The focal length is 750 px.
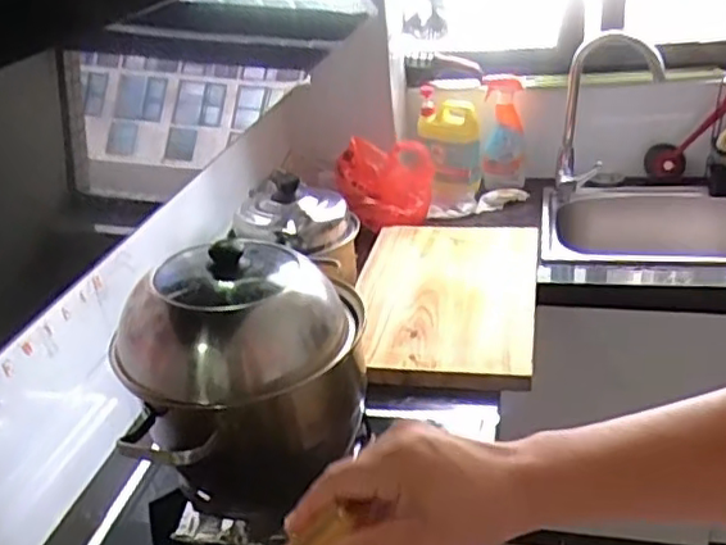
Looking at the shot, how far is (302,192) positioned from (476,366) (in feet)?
1.42

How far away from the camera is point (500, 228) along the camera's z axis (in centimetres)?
153.2

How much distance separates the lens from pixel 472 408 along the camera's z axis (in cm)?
110.6

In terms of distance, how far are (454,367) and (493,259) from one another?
34.7 centimetres

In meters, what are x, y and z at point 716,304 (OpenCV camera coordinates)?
(0.667, 0.060, 1.400)

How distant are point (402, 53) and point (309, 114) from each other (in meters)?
0.25

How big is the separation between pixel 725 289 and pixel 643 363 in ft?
0.72

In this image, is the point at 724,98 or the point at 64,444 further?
the point at 724,98

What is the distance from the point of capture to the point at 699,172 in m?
1.84

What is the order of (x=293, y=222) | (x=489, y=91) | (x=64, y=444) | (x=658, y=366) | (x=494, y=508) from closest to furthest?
(x=494, y=508)
(x=64, y=444)
(x=293, y=222)
(x=658, y=366)
(x=489, y=91)

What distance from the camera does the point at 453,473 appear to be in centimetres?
41.6

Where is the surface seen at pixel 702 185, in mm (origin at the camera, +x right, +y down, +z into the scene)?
(794, -204, 1744)

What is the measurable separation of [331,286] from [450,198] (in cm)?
89.6

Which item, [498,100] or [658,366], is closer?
[658,366]

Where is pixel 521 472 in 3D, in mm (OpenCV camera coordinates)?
(90, 114, 425)

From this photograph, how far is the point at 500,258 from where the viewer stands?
1446mm

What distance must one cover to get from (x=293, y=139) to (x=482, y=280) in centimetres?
59.5

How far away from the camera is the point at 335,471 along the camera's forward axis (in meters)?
0.42

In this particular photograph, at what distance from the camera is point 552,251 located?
152.4cm

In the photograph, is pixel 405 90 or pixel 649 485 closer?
pixel 649 485

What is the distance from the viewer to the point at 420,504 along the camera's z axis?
16.41 inches

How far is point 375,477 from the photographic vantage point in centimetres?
41.6

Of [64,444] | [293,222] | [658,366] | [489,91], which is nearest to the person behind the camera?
[64,444]
